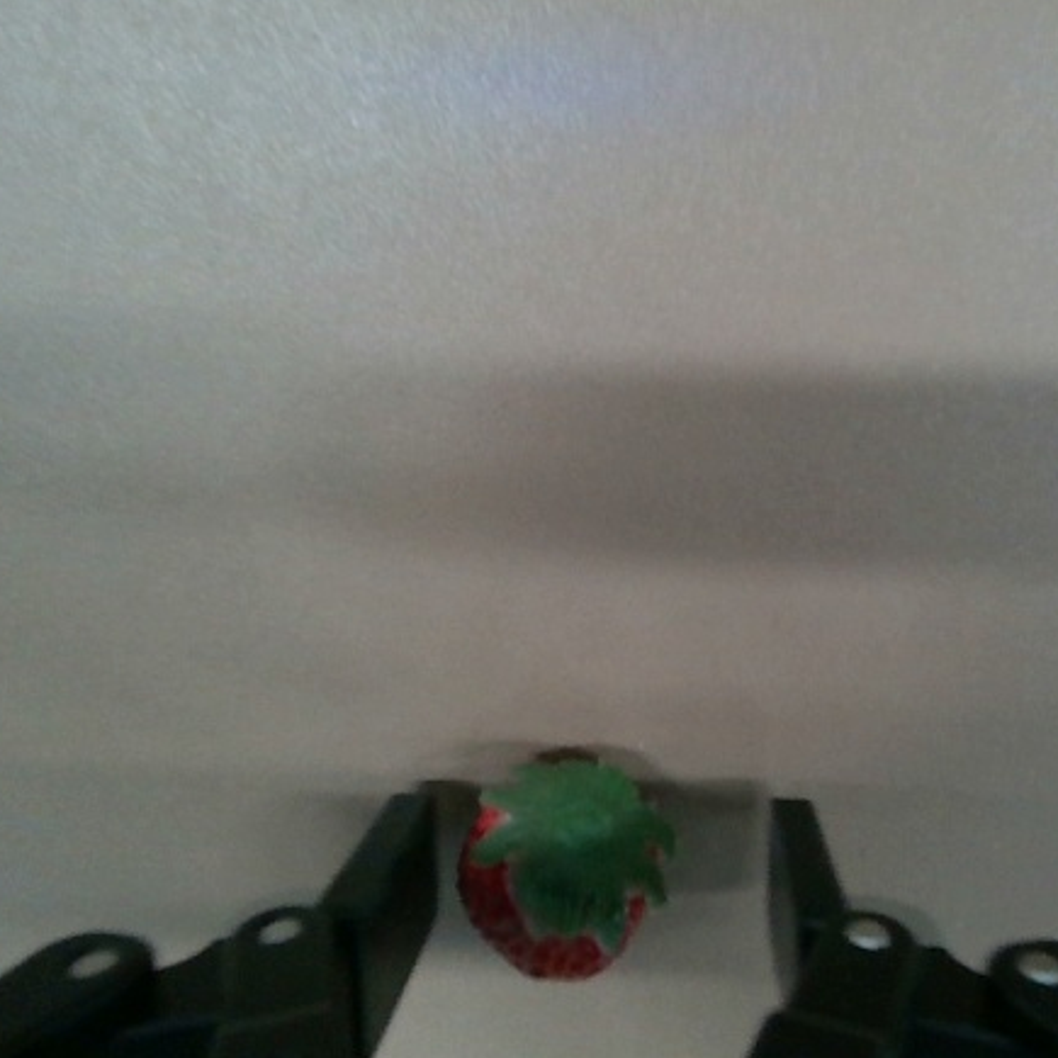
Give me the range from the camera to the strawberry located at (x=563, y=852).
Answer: Roughly 13.5 cm from the viewpoint.
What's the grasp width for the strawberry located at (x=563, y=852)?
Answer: My estimate is 3.0 cm.
